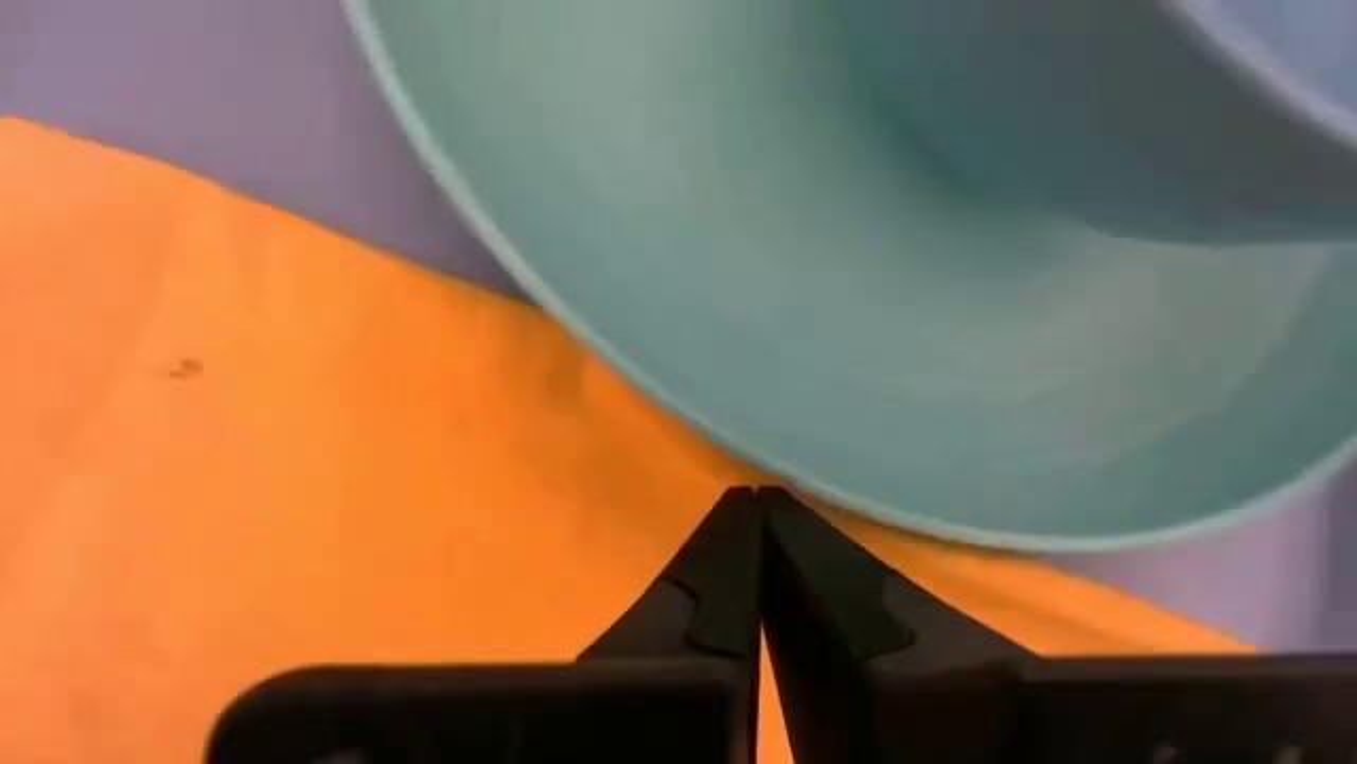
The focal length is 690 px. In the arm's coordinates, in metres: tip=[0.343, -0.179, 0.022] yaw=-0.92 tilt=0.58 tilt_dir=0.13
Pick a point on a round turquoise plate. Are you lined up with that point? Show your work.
Round turquoise plate: at (891, 319)
Where the gripper would land: (703, 506)
Gap right in the picture: about 0.039 m
Gap up in the picture: about 0.038 m
Picture right, in the arm's axes = (cos(yaw), sin(yaw)) = (cos(-0.92), sin(-0.92)) = (0.606, -0.796)
Picture up, in the arm's axes = (-sin(yaw), cos(yaw)) = (0.796, 0.606)
Move = gap right * picture right + gap up * picture up = 0.039 * (0.606, -0.796) + 0.038 * (0.796, 0.606) = (0.054, -0.008) m
Goal = tip + move = (0.343, -0.179) + (0.054, -0.008) = (0.397, -0.187) m
Distance to move = sqrt(0.054^2 + (-0.008)^2) = 0.055 m
Lined up (within 0.02 m)? 0.055 >= 0.02, so no
